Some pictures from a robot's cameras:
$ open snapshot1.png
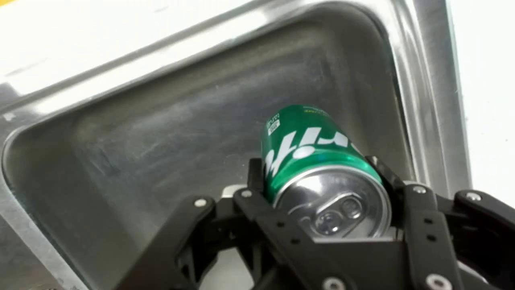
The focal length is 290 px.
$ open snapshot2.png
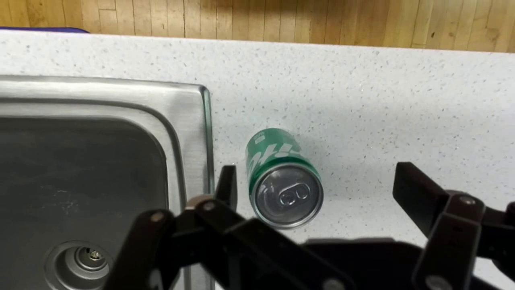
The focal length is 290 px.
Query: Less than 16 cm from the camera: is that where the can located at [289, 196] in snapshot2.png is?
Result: No.
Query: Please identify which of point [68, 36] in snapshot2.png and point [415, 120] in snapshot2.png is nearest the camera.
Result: Point [68, 36] in snapshot2.png.
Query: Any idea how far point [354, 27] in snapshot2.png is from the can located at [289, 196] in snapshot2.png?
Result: 107.5 cm.
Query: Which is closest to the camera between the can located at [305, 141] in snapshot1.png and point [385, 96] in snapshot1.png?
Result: The can located at [305, 141] in snapshot1.png.
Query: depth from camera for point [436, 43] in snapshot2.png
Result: 116.7 cm.
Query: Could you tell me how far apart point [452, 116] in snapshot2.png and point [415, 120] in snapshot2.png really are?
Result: 4.3 cm.
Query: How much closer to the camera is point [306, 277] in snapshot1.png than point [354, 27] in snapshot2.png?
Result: 105.2 cm.
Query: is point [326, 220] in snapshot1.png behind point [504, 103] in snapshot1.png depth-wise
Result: No.
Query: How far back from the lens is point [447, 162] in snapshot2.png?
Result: 33.7 cm.
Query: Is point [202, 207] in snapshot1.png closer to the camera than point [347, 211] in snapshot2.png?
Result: Yes.
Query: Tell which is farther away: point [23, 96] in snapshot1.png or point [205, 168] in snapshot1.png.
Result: Point [205, 168] in snapshot1.png.
